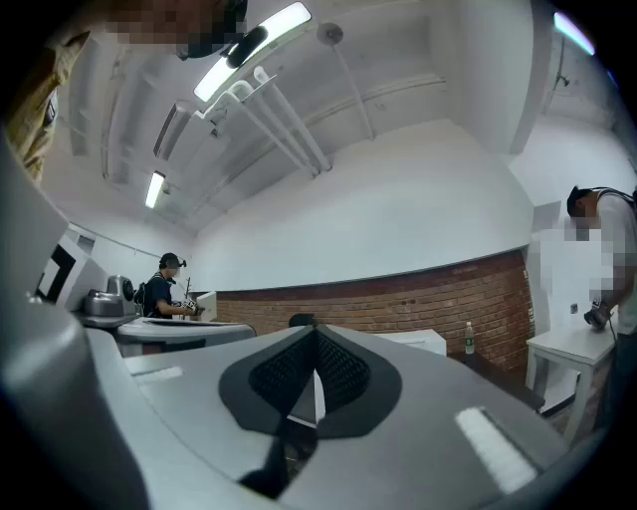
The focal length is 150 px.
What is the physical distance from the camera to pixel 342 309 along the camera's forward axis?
1289 millimetres

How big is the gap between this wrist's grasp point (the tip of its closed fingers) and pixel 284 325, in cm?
164.7

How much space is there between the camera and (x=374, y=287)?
1214 millimetres

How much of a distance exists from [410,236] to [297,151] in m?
1.501

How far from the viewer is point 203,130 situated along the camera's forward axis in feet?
3.422

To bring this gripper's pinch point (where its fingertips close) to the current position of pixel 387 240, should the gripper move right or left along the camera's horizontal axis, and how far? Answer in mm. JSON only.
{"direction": "right", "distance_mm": 565}

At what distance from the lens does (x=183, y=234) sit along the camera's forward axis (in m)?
3.252

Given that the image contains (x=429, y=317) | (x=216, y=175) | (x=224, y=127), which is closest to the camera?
(x=429, y=317)

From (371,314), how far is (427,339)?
0.589m

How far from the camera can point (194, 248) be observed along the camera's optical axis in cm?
334.9

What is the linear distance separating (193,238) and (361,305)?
179.79 inches

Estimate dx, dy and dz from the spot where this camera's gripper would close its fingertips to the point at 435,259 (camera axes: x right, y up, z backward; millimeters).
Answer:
(857, 0, -824)

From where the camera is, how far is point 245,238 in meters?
2.143

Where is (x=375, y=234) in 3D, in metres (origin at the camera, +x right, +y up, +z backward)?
(0.479, 0.148, -1.211)

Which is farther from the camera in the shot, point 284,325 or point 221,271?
point 221,271

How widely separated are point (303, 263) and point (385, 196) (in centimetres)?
101.4

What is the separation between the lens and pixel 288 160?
189.7 centimetres

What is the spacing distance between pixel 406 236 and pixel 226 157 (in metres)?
2.502

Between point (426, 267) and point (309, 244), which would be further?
point (309, 244)

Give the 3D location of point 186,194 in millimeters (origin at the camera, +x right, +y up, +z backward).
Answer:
(-2649, 1152, -2316)

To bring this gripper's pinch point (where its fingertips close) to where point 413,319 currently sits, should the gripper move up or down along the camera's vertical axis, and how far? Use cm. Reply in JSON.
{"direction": "down", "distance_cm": 46.7}

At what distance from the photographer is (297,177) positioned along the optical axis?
1.974 meters

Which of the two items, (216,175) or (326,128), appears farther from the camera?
(216,175)

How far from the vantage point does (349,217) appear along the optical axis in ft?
4.526

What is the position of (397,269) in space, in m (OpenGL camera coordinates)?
(0.594, -0.130, -1.049)

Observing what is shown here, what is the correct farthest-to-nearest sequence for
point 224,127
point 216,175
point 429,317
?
point 216,175, point 224,127, point 429,317

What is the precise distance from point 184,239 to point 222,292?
7.962 feet
